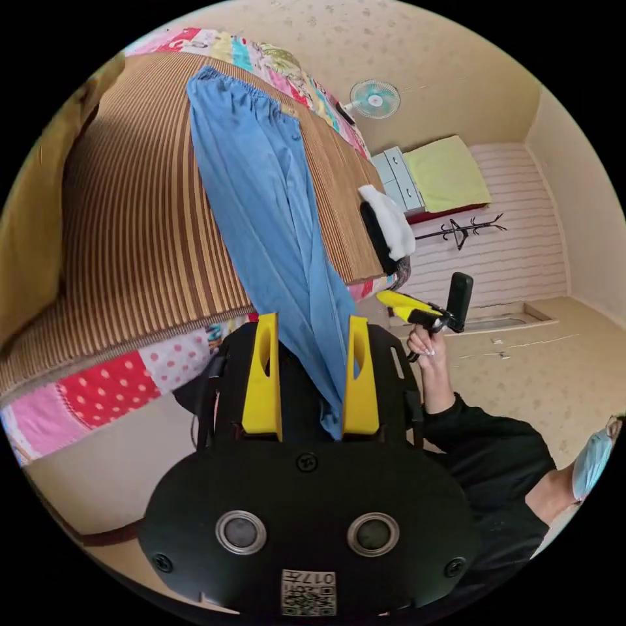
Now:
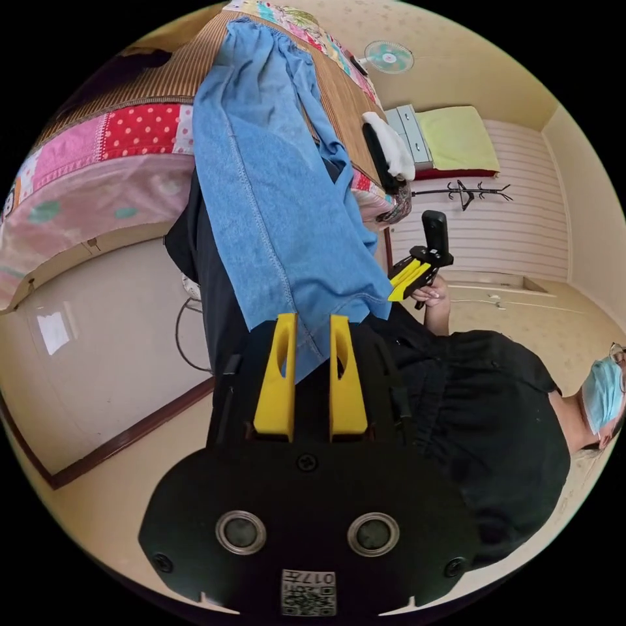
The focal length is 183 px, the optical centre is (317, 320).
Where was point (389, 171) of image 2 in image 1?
[391, 256]
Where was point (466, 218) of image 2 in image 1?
[462, 256]
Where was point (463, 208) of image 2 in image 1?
[459, 248]
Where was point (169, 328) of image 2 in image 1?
[185, 430]
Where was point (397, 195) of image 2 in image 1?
[398, 270]
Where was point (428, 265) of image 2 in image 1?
moved
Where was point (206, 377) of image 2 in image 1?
hidden
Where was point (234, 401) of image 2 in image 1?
on the gripper
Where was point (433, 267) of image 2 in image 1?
moved
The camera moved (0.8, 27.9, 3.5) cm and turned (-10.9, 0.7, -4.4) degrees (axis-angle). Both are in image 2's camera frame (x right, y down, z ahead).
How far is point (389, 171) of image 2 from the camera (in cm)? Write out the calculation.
Same point in image 1: (391, 256)
Lens distortion: too large to triangulate
Estimated depth: about 61.3 cm
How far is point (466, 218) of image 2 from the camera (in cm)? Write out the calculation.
Same point in image 1: (462, 256)
Lens distortion: too large to triangulate
Estimated depth: about 156.6 cm
